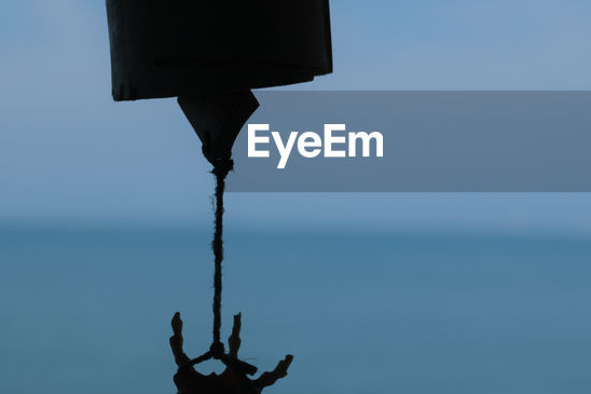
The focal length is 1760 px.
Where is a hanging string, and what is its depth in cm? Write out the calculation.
Pixel: (216, 276)
Endpoints: (222, 158), (222, 363)
Apparent size = 363 - 158 = 205 px
Real size ≈ 9.8 cm
Depth = focal length * real size / apparent size = 1760 * 9.8 / 205 = 84.1 cm
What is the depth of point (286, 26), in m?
0.813
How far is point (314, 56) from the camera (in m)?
0.827
